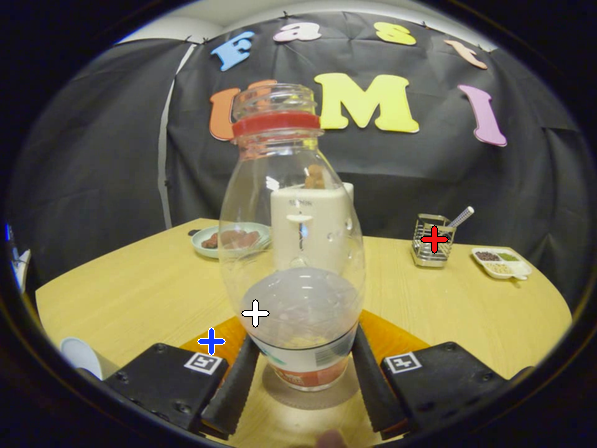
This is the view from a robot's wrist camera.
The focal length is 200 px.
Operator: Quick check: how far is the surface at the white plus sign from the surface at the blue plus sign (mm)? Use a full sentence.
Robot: The distance separating the surface at the white plus sign and the surface at the blue plus sign is roughly 46 millimeters.
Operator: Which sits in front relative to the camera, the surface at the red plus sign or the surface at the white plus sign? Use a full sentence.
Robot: When the surface at the red plus sign and the surface at the white plus sign are compared by distance to the camera, the closer is the surface at the white plus sign.
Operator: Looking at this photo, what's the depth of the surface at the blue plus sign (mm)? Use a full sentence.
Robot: The depth of the surface at the blue plus sign is 92 millimeters.
